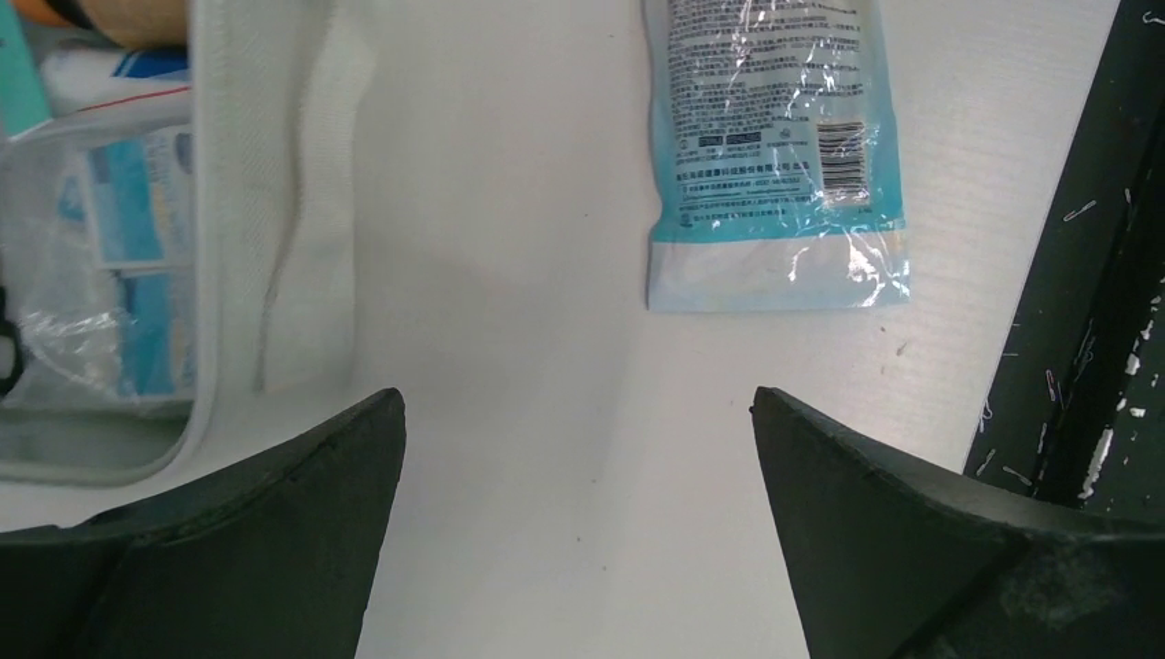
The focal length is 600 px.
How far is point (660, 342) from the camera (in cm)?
23.4
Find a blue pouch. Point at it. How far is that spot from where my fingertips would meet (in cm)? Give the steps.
Where the fingertips would meet: pixel (578, 403), depth ≈ 14.9 cm
Blue pouch: pixel (778, 236), depth ≈ 21.3 cm
Ahead = object depth − fingertip depth = 21.3 − 14.9 = 6.4 cm
Right of the fingertips ≈ 7.1 cm
Down from the fingertips ≈ -5.2 cm
Straight-line distance = √(ahead² + right² + down²) = √(6.4² + 7.1² + (-5.2)²) = 10.9 cm
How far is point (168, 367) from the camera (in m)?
0.216
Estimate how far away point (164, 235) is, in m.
0.214
